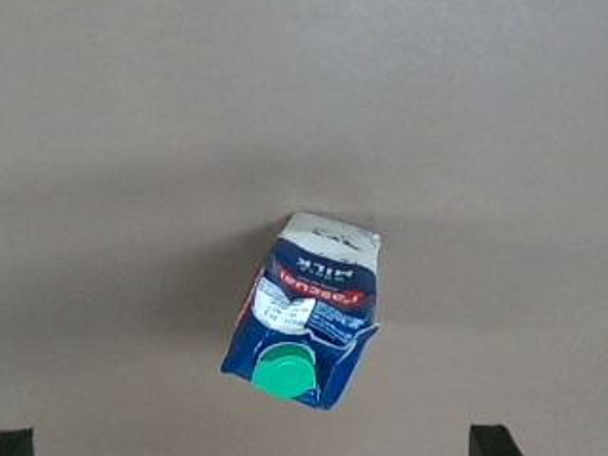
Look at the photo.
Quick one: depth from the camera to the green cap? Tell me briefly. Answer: Somewhere near 40.1 centimeters.
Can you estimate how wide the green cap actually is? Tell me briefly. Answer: roughly 3.3 centimeters
